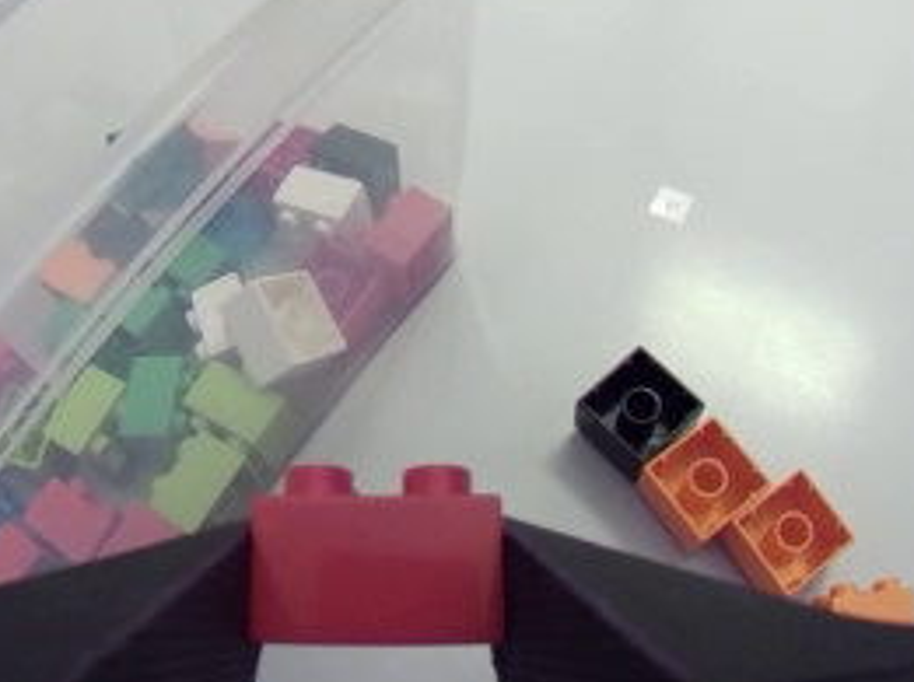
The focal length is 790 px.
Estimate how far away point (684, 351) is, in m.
0.282
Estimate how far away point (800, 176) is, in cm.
31.2
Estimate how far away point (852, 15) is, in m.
0.363
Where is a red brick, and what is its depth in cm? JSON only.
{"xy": [372, 547], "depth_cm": 9.7}
